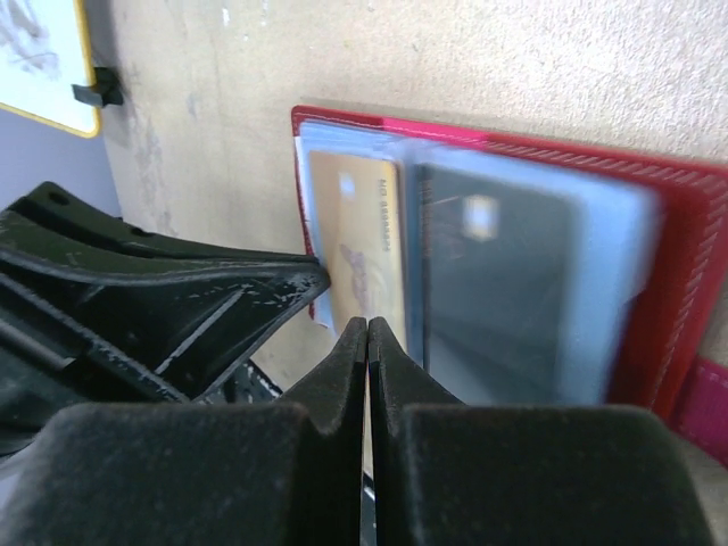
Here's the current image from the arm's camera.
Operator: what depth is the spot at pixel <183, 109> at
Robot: 306 mm
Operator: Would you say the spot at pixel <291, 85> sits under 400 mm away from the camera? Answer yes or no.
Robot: yes
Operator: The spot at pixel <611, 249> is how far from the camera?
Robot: 94 mm
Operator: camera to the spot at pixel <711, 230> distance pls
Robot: 88 mm
